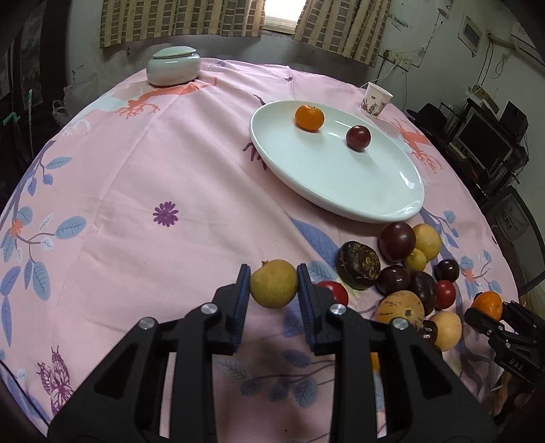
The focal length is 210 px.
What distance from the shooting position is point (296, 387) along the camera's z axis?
0.348ft

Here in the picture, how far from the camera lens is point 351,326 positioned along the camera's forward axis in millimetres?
67

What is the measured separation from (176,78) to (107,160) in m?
0.29

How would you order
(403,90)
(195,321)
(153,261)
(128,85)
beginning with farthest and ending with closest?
(403,90), (128,85), (153,261), (195,321)

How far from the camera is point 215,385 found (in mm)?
99

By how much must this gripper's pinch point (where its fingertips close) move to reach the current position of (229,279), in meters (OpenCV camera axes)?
(-0.032, 0.012, 0.018)

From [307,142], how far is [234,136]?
0.10 metres

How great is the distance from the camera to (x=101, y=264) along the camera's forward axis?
127 mm

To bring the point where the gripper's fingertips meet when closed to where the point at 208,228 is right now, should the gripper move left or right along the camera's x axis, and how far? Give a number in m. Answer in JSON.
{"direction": "left", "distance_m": 0.054}

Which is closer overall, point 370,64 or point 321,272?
point 321,272

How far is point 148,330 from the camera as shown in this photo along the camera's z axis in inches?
2.36

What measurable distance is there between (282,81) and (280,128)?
0.29 metres

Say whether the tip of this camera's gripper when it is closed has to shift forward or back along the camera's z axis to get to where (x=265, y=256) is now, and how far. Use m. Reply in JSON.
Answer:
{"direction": "forward", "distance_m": 0.036}

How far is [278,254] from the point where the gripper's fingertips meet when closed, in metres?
0.04

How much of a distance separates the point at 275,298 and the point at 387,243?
5.09 inches

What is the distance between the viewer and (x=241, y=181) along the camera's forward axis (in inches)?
8.27

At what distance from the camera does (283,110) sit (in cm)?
29.4

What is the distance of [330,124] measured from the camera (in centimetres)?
32.6

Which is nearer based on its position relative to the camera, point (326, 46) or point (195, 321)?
point (195, 321)

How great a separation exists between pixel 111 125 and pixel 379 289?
1.375 feet

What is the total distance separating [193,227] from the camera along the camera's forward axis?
0.17 metres

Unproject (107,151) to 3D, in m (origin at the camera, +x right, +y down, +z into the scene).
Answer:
(-0.218, -0.086, 0.203)

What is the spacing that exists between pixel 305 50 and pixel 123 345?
1.26 m

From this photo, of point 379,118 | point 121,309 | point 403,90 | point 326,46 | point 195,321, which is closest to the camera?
point 195,321

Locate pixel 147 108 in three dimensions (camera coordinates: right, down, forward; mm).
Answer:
(-221, -191, 287)

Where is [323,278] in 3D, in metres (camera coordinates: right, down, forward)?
(0.041, 0.050, 0.160)
